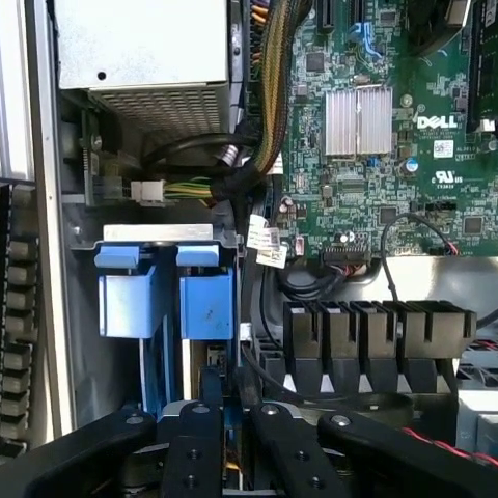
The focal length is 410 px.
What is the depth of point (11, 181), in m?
0.313
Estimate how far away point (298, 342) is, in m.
0.231
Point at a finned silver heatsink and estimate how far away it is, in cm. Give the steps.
Location: (358, 114)
Edges: (325, 121), (391, 121)
Size in the image = 391 - 325 = 66 px
Actual size ≈ 4.4 cm
Distance = focal length · actual size / size in the image = 410 · 4.4 / 66 = 27.3 cm
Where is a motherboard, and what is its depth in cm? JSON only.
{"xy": [386, 142], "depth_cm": 27.5}
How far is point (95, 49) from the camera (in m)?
0.149
